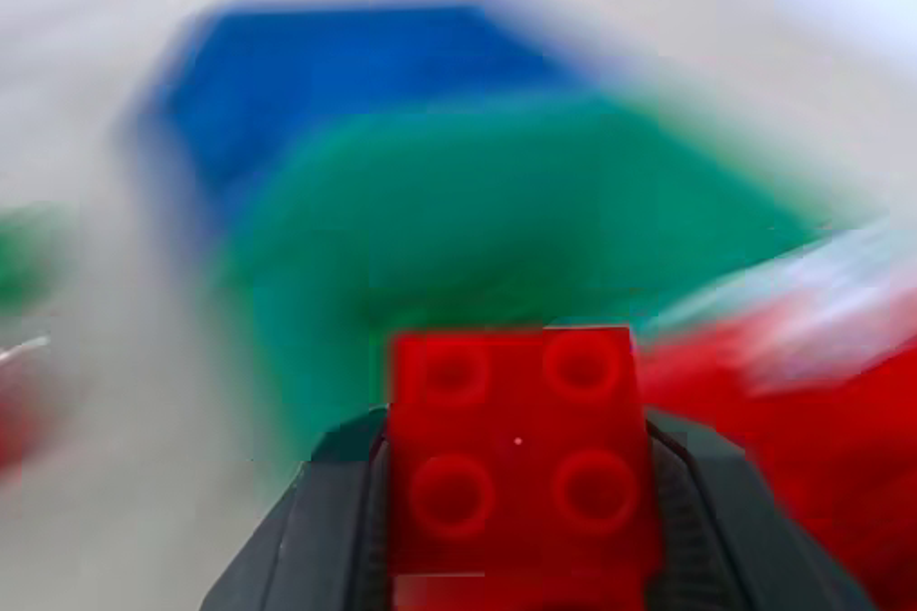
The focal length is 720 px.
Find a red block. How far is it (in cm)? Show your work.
Position in the image: (518, 441)
Endpoints: (391, 452), (648, 452)
Size in pixels = 648 − 391 = 257 px
Actual size ≈ 3.0 cm
Depth = focal length × actual size ÷ size in pixels = 720 × 3.0 ÷ 257 = 8.4 cm
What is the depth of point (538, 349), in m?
0.09
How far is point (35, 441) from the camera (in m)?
0.22
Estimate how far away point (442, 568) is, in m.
0.08
